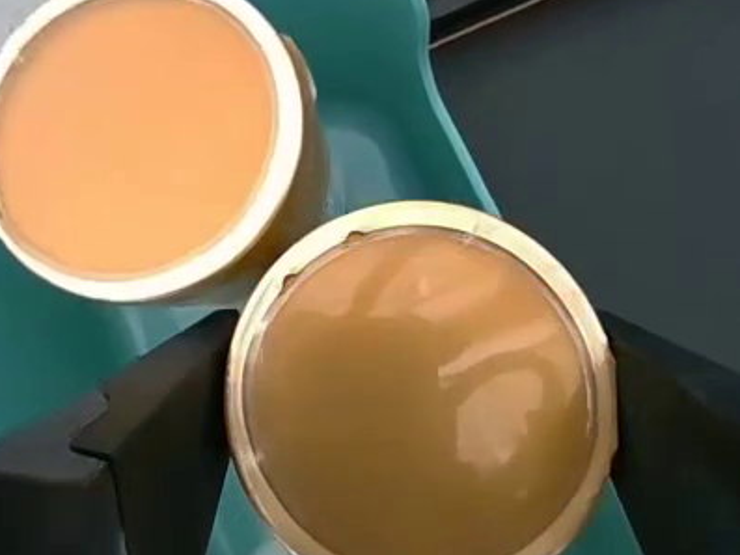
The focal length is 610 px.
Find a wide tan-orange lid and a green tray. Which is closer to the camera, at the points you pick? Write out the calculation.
Wide tan-orange lid: pixel (416, 375), depth ≈ 8.9 cm
Green tray: pixel (386, 13), depth ≈ 14.9 cm
Compare the depths: 8.9 < 14.9
Closer: wide tan-orange lid
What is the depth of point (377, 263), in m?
0.09
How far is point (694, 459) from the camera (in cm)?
7.2
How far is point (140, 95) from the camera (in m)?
0.10
